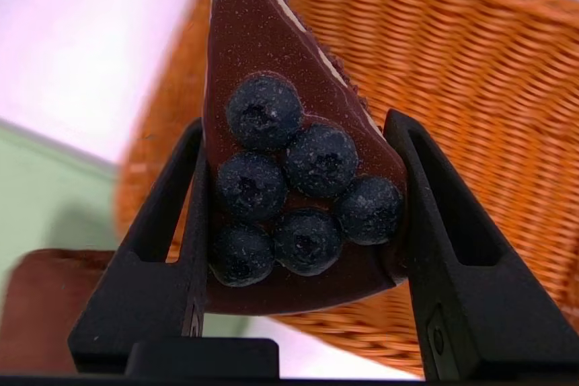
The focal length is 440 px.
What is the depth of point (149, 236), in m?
0.10
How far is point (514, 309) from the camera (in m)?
0.07
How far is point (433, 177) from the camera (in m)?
0.11
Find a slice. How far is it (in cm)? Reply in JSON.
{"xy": [286, 118], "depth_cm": 10.4}
